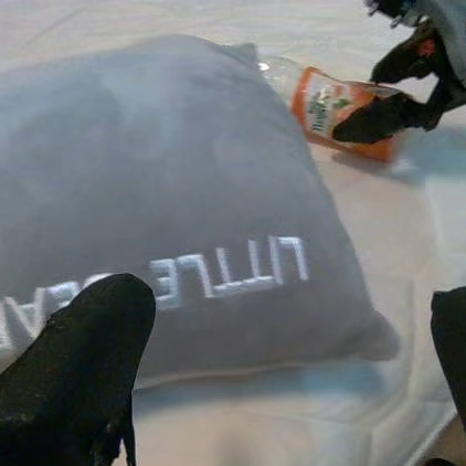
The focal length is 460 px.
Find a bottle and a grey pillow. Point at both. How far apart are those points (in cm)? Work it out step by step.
Bottle: pixel (320, 99), depth ≈ 37.0 cm
Grey pillow: pixel (151, 160), depth ≈ 21.8 cm
Offset in the image plane ≈ 13.5 cm
Depth offset = 37.0 - 21.8 = 15.2 cm
Total distance = √(offset in the image plane² + depth offset²) = √(13.5² + 15.2²) = 20.3 cm
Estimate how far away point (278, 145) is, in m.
0.249
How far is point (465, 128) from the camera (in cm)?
39.6
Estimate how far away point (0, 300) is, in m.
0.192
